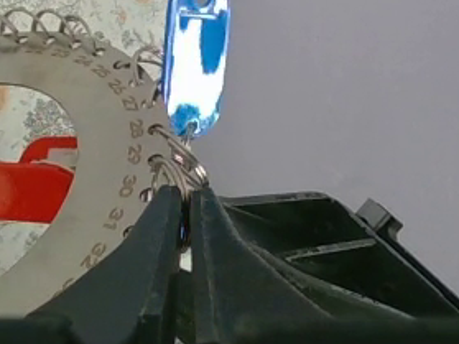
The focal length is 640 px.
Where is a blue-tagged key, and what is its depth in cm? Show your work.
Location: (199, 5)
Opposite edges: (165, 55), (224, 60)
Size in pixels = sqrt((224 - 165)**2 + (60 - 55)**2) = 59 px
True size ~ 1.8 cm
Distance from the camera = focal length * true size / size in pixels = 640 * 1.8 / 59 = 19.5 cm
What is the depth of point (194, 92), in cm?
18.9
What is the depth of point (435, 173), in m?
0.720
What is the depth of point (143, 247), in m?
0.104
